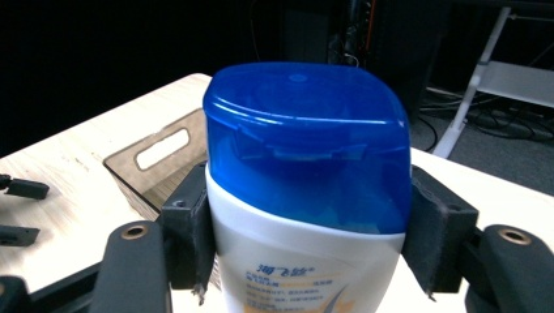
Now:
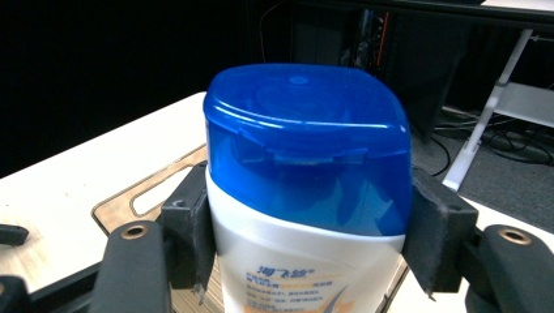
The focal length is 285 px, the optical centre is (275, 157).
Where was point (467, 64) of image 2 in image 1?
[453, 45]
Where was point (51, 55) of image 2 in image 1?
[51, 45]
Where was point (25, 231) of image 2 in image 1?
[46, 186]
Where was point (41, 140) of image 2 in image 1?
[45, 126]
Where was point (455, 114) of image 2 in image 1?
[441, 94]
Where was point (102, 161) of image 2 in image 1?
[107, 133]
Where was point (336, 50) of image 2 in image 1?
[324, 34]
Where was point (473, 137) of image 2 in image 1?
[458, 115]
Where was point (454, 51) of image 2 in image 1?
[435, 31]
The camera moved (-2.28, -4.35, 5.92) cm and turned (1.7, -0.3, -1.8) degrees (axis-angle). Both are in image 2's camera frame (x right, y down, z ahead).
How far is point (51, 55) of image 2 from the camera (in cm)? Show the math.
Same point in image 1: (51, 45)
Lens distortion: small
With the camera's turn undone = (51, 45) rotated by (-1.7, 0.3, 1.8) degrees = (59, 48)
Parallax in x = 59 - 51 = 8 px, too small to triangulate
Depth by eye ≈ 80.5 cm
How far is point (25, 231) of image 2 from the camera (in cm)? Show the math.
Same point in image 1: (46, 186)
Lens distortion: small
With the camera's turn undone = (46, 186) rotated by (-1.7, 0.3, 1.8) degrees = (47, 187)
Parallax in y = 187 - 231 = -44 px
Pixels from centre = 187 - 157 = 30 px
Depth = (focal length · move down - pixels from centre · move ahead) / parallax = (285 · (-4.35) - 30 · 5.92) / (-44) = (-1239.75 - 177.6) / (-44) = -1417.35 / (-44) = 32.2 cm
